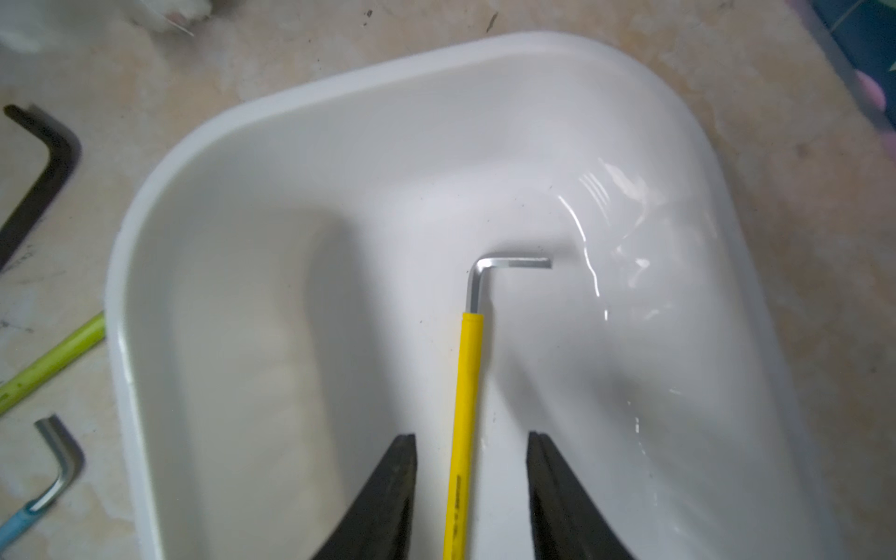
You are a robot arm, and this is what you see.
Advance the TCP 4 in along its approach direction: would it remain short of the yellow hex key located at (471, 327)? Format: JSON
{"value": false}
